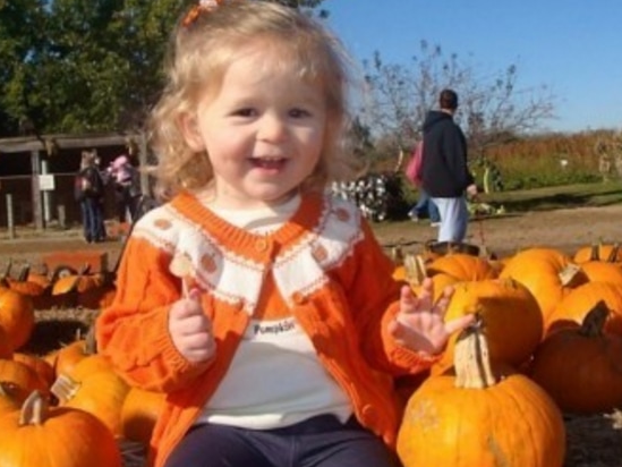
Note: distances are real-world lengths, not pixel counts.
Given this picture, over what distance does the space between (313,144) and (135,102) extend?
33752 millimetres

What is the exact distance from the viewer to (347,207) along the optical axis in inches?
119

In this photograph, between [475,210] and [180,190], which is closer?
[180,190]

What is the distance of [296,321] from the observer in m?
2.73

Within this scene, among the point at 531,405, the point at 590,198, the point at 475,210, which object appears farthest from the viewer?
the point at 590,198

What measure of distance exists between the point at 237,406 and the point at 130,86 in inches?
1327

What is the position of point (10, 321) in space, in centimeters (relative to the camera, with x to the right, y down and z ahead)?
(-147, 43, 518)

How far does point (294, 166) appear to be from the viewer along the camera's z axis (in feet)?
9.13

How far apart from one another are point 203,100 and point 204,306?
557 millimetres

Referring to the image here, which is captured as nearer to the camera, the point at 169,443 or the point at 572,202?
the point at 169,443

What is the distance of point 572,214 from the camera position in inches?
827

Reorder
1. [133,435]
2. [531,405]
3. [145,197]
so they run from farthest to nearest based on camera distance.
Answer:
[145,197]
[133,435]
[531,405]

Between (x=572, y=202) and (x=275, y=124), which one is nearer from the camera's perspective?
(x=275, y=124)

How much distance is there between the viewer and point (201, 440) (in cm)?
260

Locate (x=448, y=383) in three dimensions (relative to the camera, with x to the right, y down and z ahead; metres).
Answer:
(0.35, 0.39, 2.77)

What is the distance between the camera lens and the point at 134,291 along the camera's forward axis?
2.76 metres

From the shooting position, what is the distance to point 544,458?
256cm

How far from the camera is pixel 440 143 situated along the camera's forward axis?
1102 cm

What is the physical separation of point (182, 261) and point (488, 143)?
33282 millimetres

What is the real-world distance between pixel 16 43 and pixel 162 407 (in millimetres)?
34740

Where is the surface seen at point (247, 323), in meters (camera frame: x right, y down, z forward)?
(-0.16, 0.23, 2.71)

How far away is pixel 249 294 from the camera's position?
275cm

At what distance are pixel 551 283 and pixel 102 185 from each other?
1776 centimetres
